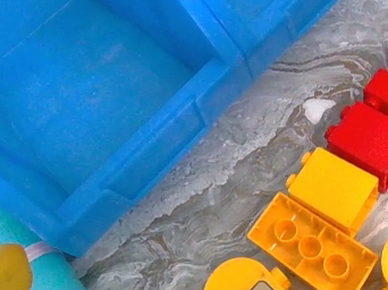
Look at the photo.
Operator: Let me know the length of the orange-yellow brick at (311, 241). (Unit: centimeters) Roughly is fine.
Robot: Approx. 6 centimetres.
Operator: what is distance of the orange-yellow brick at (311, 241) to the camera
(Unit: centimeters) Roughly is fine.
Robot: Approx. 24 centimetres.
Operator: How wide should I open the fingers to get around the orange-yellow brick at (311, 241)? (Unit: centimeters) Roughly is fine.
Robot: Approx. 3 centimetres.
